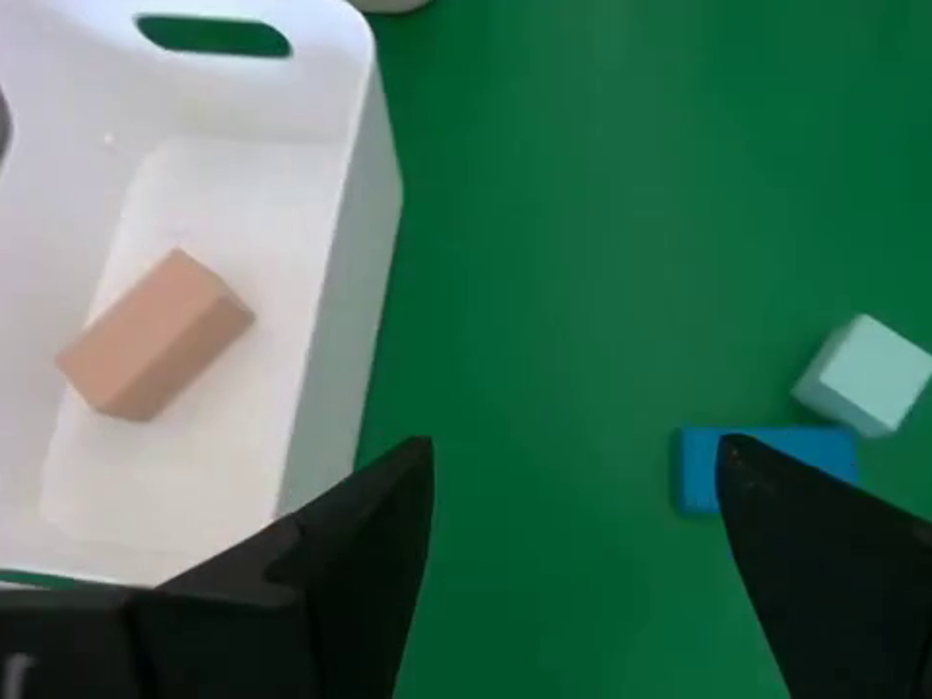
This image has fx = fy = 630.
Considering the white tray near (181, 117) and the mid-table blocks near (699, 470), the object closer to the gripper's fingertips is the mid-table blocks.
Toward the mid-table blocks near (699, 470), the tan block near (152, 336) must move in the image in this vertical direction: down.
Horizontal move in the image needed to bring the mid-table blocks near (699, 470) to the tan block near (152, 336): left.
